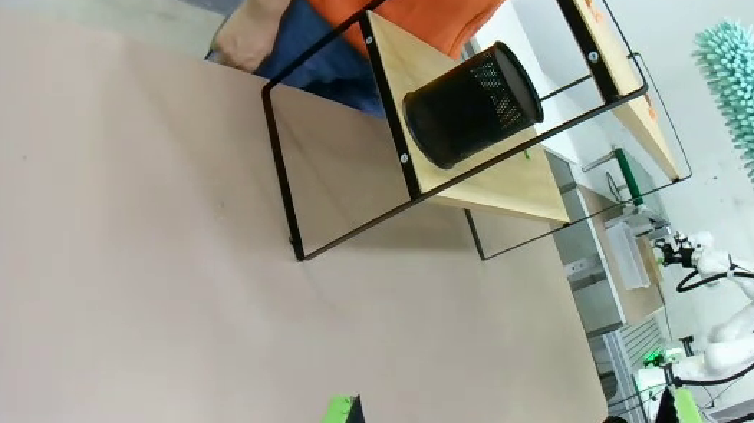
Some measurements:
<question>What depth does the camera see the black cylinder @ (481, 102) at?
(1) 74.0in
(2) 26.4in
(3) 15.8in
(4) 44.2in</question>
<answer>3</answer>
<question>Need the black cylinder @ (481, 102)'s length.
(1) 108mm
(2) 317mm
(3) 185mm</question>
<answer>1</answer>
